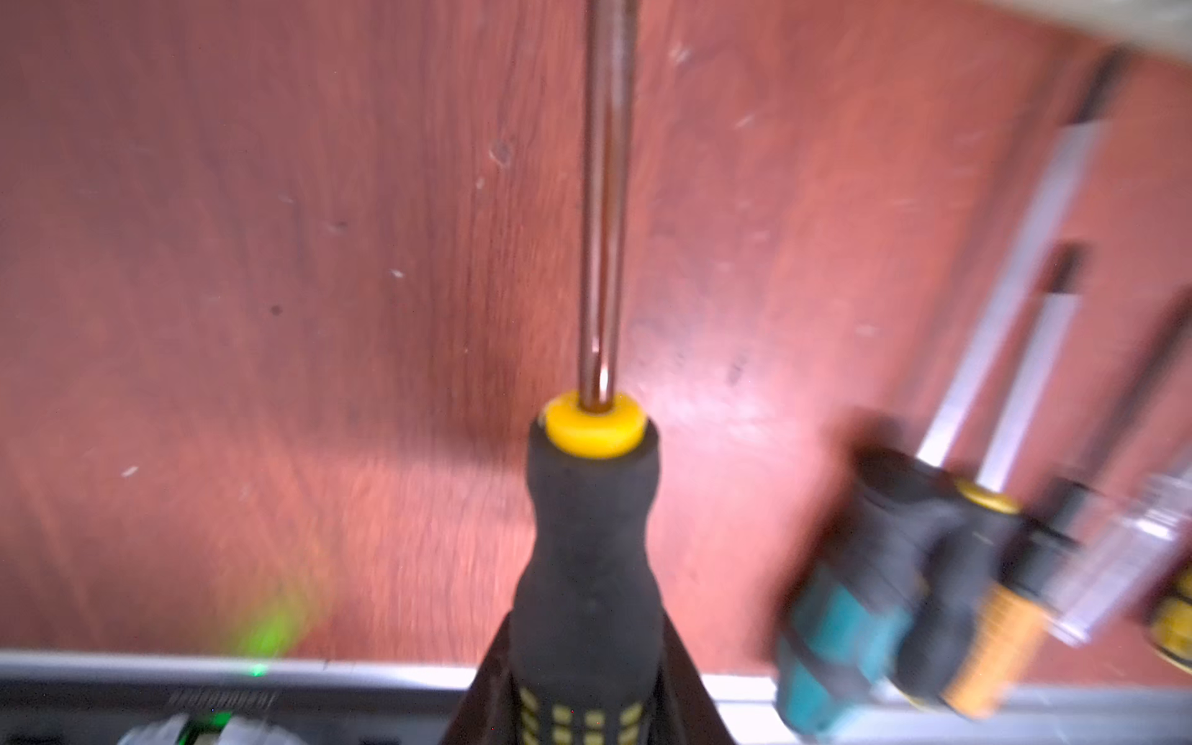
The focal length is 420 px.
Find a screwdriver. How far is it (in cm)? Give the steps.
Pixel: (966, 560)
Edges: (918, 700), (1078, 246)
Size in the image = sqrt((1078 - 918)**2 + (700 - 246)**2) = 481 px
True size ~ 15.3 cm
Depth = focal length * true size / size in the image = 420 * 15.3 / 481 = 13.4 cm
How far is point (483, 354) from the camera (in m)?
0.12
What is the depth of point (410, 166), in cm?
9.6
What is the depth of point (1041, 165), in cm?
10.8
